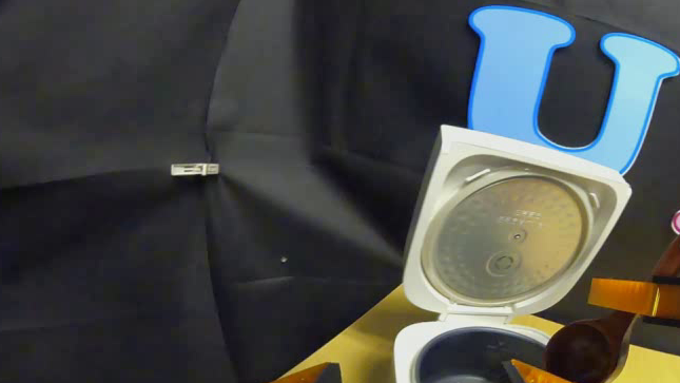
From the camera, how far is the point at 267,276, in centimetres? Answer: 78.0 centimetres from the camera.
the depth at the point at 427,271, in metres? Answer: It's roughly 0.362 metres from the lens.
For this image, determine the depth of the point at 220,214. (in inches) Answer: Estimated at 27.0 inches.
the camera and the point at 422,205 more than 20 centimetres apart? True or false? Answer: true
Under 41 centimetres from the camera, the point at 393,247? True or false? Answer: false
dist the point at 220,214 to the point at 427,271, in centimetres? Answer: Somewhere around 48.1 centimetres.
